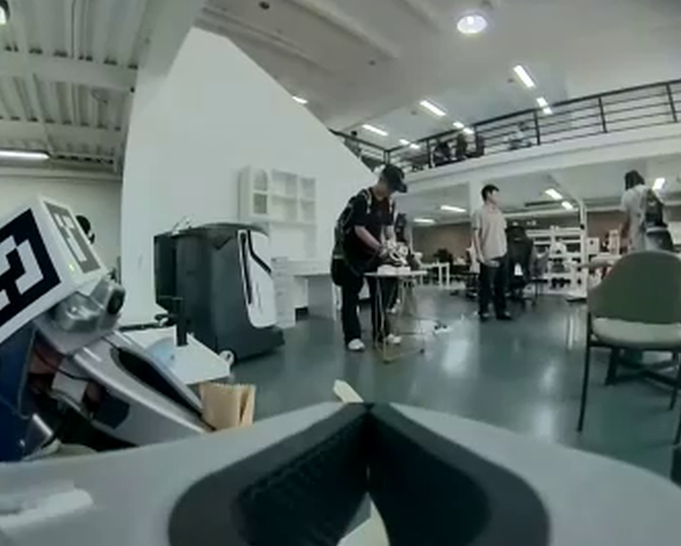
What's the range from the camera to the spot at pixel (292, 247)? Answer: About 395.5 cm
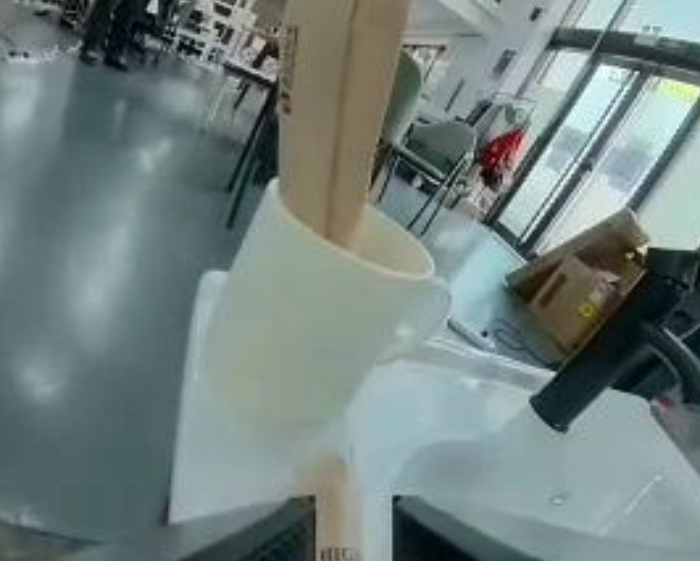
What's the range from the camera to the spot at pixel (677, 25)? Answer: About 294.5 cm
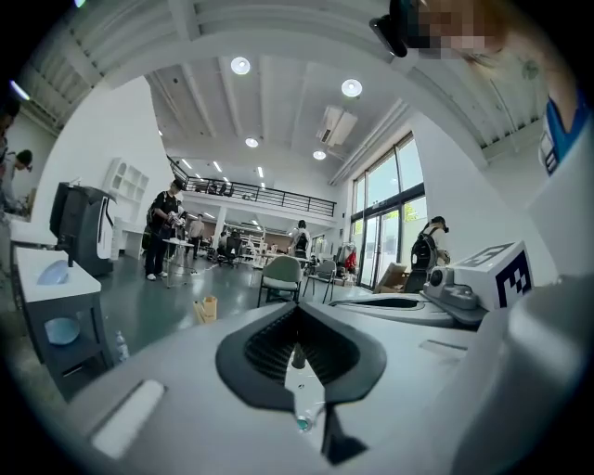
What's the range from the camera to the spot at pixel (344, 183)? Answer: About 624.5 cm
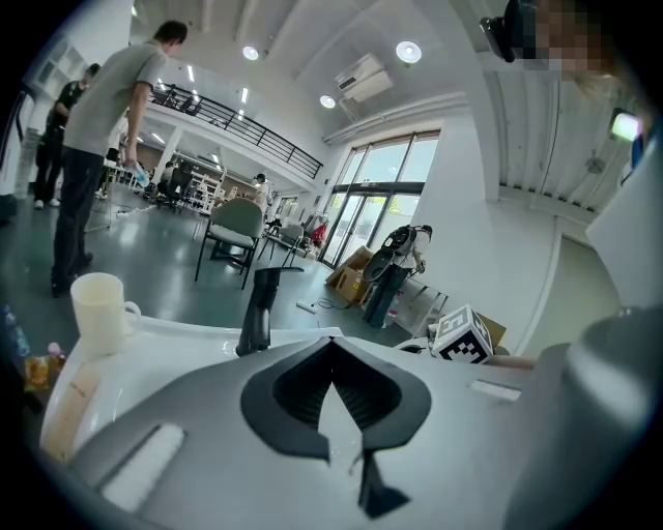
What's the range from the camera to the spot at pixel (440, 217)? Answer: About 229.8 cm
